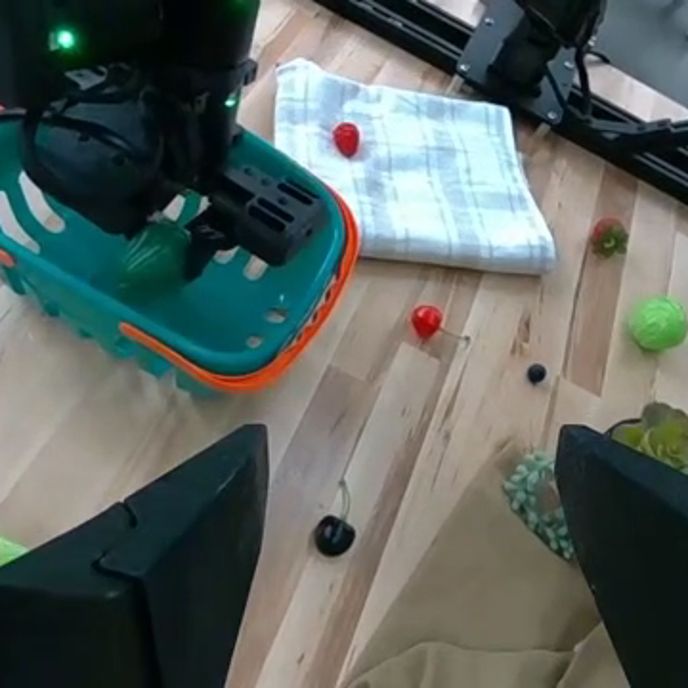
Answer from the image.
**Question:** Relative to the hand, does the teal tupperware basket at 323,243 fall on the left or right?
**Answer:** Going by the photo, left.

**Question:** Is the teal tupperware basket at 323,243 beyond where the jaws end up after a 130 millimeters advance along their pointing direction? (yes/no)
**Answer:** Yes

